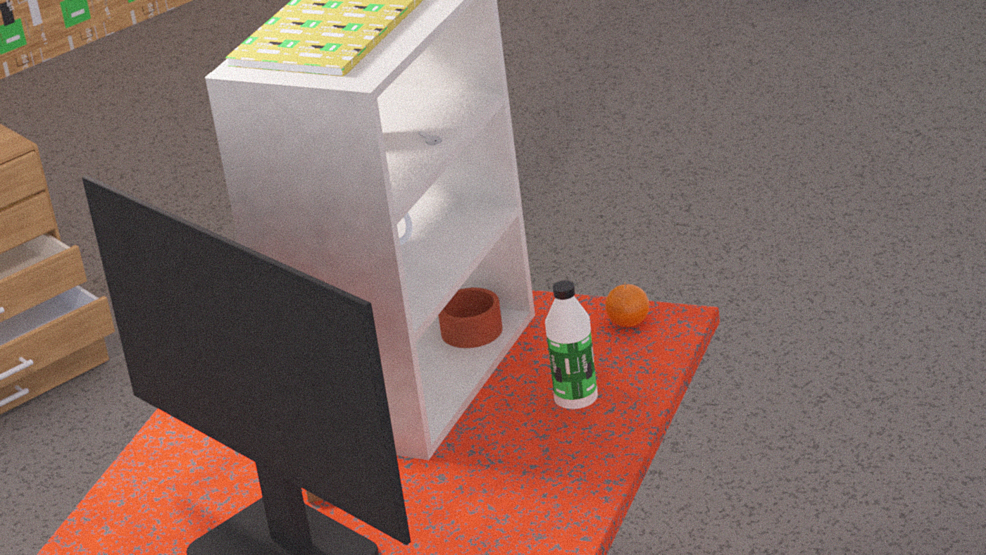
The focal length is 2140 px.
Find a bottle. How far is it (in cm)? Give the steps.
Position in the image: (570, 349)
Edge pixels: (548, 346), (592, 342)
Size in pixels = √((592 - 548)² + (346 - 342)²) = 44 px
True size ≈ 6.0 cm
Distance = focal length · true size / size in pixels = 2140 · 6.0 / 44 = 291.8 cm
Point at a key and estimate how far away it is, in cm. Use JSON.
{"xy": [430, 139], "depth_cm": 290.7}
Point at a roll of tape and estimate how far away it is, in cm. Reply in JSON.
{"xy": [471, 318], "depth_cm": 310.4}
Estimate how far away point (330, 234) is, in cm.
278.2
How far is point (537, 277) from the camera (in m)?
4.822
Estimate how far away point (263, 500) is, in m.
2.759
